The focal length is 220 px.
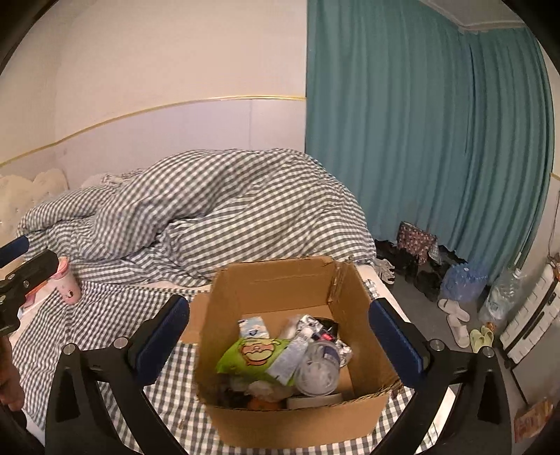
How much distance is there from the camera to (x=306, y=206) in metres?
0.553

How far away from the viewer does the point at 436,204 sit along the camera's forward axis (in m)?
1.606

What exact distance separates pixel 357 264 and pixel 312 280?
231mm

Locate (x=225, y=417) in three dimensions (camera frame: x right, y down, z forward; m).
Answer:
(-0.058, 0.196, 0.165)

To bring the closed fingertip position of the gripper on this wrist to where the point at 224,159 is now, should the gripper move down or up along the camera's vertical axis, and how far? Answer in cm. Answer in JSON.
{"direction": "up", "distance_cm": 23.0}

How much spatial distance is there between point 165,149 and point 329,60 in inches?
47.53

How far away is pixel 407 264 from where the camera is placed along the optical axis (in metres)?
1.502

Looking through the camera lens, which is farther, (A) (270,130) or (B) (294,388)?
(A) (270,130)

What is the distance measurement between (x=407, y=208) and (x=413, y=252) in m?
0.388

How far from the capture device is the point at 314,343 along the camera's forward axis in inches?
11.97

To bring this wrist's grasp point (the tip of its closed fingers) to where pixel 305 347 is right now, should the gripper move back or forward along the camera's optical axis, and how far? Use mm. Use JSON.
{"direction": "forward", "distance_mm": 168}

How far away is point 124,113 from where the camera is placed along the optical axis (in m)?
1.005

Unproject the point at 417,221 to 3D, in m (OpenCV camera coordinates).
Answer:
(1.278, -0.122, 1.728)

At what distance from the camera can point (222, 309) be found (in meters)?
0.369

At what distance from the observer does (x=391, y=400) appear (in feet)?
0.858

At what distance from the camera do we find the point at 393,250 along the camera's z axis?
1.665 m

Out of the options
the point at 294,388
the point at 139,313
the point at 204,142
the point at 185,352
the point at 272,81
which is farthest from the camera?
the point at 204,142

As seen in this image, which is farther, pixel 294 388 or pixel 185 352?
pixel 185 352

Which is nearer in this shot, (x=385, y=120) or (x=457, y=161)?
(x=385, y=120)

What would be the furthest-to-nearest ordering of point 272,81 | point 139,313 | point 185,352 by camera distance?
point 272,81 → point 139,313 → point 185,352

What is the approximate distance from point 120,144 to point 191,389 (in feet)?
5.029

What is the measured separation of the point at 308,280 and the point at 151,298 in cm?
42.8

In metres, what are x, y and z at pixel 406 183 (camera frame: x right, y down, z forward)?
(1.036, -0.418, 1.527)

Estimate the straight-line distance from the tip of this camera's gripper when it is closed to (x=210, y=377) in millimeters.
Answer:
218

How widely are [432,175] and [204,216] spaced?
1.854 m

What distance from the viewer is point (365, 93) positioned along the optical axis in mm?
1144

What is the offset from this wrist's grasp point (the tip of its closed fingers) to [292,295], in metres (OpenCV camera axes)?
(0.026, 0.096, 0.328)
